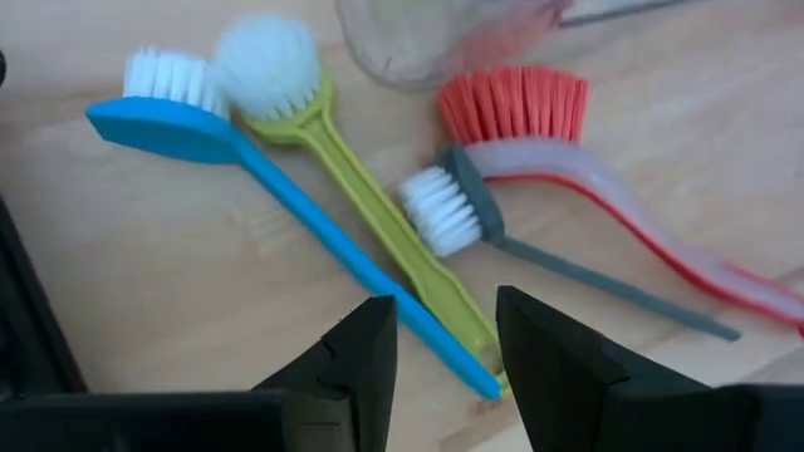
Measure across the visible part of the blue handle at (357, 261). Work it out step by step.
Real span ≈ 16.0 cm
Edges: (237, 146), (499, 397)
Apparent span = √((499 - 237)² + (397 - 146)²) = 363 px
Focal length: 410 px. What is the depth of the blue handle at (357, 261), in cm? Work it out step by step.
Depth = focal length · real span / apparent span = 410 · 16.0 / 363 = 18.1 cm
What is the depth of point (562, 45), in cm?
20.2
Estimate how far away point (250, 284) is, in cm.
17.8
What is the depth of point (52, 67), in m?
0.16
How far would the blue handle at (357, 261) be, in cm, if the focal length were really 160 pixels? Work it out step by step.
Depth = focal length · real span / apparent span = 160 · 16.0 / 363 = 7.1 cm
